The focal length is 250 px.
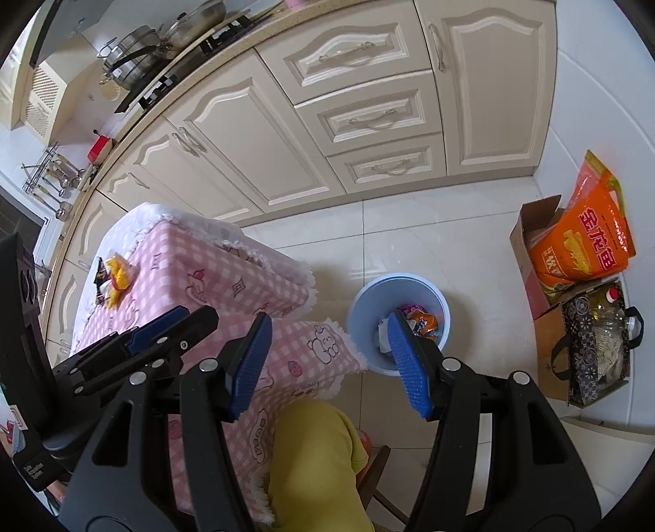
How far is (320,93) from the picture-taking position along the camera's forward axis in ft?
1.96

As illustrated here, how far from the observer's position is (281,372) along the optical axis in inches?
11.40

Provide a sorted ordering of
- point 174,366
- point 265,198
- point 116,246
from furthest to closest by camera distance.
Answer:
point 265,198
point 116,246
point 174,366

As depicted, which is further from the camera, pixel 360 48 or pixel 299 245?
pixel 299 245

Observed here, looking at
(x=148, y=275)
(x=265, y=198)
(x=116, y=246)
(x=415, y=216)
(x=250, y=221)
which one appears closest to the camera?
(x=148, y=275)

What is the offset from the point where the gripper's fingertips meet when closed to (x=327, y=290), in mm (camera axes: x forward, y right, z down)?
(829, -9, 111)

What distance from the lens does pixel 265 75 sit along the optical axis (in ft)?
1.77

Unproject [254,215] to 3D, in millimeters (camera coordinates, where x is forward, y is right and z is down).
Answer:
(1186, -363, -175)

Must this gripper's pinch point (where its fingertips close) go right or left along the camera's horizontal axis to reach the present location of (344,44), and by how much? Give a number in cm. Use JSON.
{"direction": "right", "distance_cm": 3.4}

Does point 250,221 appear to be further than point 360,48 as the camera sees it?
Yes

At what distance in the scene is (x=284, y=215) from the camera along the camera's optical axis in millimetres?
1180

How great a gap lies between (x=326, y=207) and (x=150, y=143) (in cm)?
80.9

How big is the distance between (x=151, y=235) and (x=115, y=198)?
48.15 inches

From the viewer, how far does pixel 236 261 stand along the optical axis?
1.166 ft

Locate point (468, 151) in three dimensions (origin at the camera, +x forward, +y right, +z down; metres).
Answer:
(0.725, 0.476, -0.346)

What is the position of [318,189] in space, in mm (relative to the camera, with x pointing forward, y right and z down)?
(987, -43, -249)

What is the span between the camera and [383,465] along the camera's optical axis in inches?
20.17

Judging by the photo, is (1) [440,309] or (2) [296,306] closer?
(2) [296,306]

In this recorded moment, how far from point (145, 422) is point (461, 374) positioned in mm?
100

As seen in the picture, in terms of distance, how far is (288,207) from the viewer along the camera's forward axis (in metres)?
1.11

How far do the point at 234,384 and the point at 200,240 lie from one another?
0.988 ft

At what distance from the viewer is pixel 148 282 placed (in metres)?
0.24

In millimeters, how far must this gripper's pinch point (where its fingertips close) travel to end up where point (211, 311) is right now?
82

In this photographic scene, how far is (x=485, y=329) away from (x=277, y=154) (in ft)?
2.97

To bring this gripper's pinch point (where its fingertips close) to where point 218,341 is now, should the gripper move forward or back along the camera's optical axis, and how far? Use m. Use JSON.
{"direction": "forward", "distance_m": 0.111}

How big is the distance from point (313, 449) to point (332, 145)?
801 mm

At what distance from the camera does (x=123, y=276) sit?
9.64 inches
